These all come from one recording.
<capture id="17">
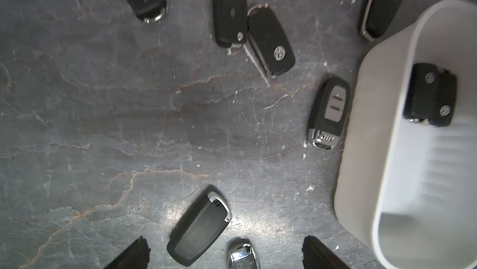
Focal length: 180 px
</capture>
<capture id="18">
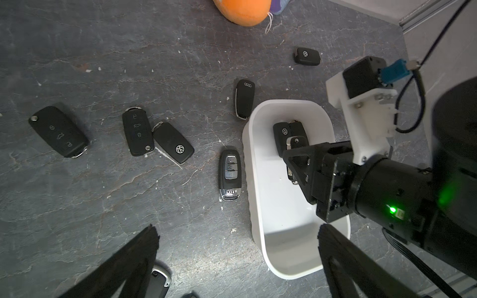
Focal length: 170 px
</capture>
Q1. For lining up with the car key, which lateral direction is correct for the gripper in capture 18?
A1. left

